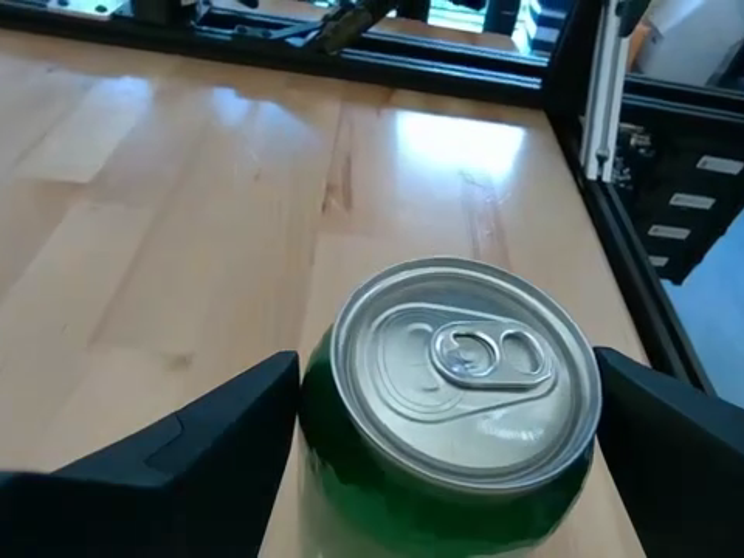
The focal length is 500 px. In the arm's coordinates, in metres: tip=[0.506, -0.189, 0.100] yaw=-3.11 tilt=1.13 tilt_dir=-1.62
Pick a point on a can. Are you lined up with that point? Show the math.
Can: pixel (451, 409)
Spot straight below the gripper: (435, 371)
Gap right in the picture ~ -0.002 m
Gap up in the picture ~ -0.017 m
Picture right, in the arm's axes = (cos(yaw), sin(yaw)) = (cos(-3.11), sin(-3.11)) = (-1.000, -0.032)
Picture up, in the arm's axes = (-sin(yaw), cos(yaw)) = (0.032, -1.000)
Move = gap right * picture right + gap up * picture up = -0.002 * (-1.000, -0.032) + (-0.017) * (0.032, -1.000) = (0.001, 0.017) m
Goal = tip + move = (0.506, -0.189) + (0.001, 0.017) = (0.507, -0.172) m
Length of the move = sqrt(0.001**2 + 0.017**2) = 0.017 m
Lined up (within 0.02 m)? 0.017 < 0.02, so yes
